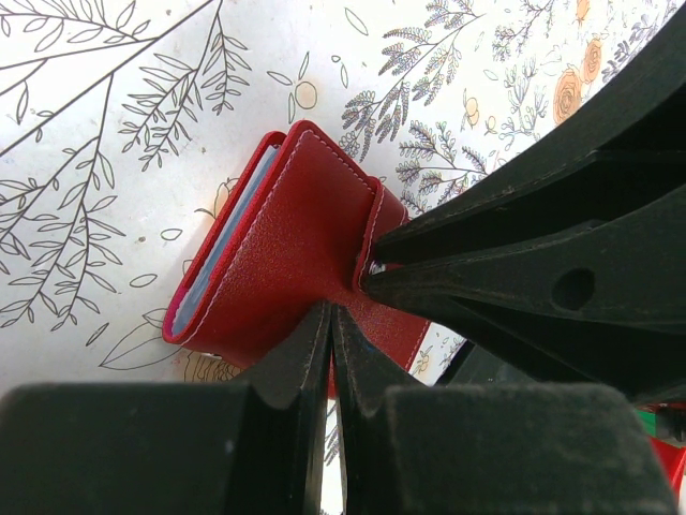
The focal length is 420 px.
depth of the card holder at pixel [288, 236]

13.4 cm

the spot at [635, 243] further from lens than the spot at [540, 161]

no

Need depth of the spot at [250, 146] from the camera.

13.4 cm

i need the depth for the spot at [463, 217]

11.8 cm

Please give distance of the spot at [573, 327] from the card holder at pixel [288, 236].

8.4 cm

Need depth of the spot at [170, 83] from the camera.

11.5 cm

